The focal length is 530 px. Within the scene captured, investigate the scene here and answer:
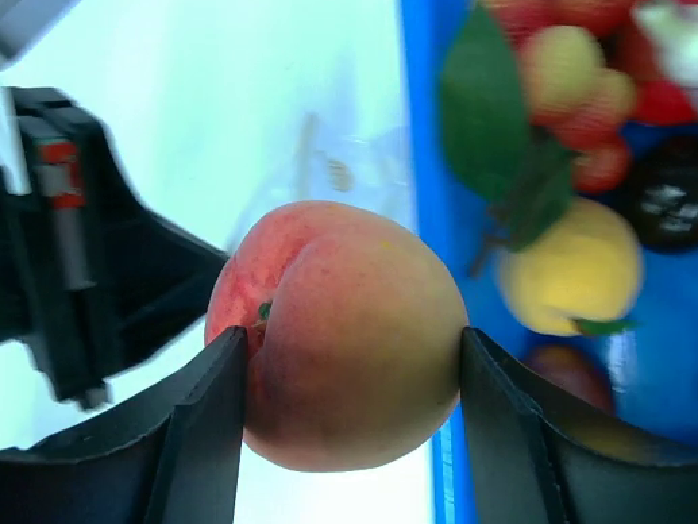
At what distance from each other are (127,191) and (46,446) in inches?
4.96

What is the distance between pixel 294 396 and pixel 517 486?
0.180ft

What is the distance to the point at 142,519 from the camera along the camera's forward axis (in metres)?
0.068

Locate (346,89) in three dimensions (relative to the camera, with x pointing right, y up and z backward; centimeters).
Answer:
(-0.2, 13.6, -42.1)

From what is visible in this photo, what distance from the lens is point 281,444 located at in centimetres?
12.8

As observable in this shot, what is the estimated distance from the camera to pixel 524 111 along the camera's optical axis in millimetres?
211

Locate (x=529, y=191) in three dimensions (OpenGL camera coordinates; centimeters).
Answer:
(9.3, 3.6, -26.9)

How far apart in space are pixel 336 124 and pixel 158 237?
0.809 ft

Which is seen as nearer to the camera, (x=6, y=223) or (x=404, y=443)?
(x=404, y=443)

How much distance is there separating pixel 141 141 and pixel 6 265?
375 millimetres

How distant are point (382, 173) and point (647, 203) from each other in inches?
7.34

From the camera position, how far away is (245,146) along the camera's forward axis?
45.8 centimetres

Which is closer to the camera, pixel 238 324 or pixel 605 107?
pixel 238 324

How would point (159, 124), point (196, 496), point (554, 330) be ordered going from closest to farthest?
point (196, 496), point (554, 330), point (159, 124)

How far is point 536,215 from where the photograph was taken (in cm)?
27.5

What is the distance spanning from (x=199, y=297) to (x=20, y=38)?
0.420 ft

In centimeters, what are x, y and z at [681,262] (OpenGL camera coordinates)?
(20.3, 0.0, -31.6)

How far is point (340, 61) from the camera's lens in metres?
0.425

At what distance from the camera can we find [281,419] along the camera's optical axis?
0.410 feet

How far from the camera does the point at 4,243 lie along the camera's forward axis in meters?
0.160

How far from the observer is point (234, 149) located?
46.2 cm

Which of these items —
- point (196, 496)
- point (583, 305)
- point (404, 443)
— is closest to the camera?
point (196, 496)

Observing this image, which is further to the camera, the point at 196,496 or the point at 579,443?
the point at 196,496
